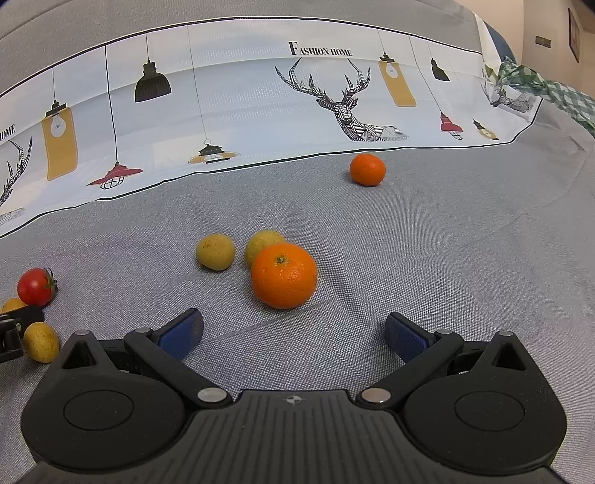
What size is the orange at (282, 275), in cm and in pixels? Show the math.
Real size ≈ 3.6 cm
Edges: (250, 275), (317, 275)
Size in the image = 317 - 250 = 67 px
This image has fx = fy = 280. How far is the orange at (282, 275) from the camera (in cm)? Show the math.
Distance from the camera = focal length × real size / size in the image = 280 × 3.6 / 67 = 15.0 cm
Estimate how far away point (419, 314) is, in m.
0.149
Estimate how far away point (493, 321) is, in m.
0.140
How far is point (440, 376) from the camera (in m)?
0.069
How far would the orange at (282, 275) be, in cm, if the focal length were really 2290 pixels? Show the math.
Distance from the camera = focal length × real size / size in the image = 2290 × 3.6 / 67 = 123.0 cm
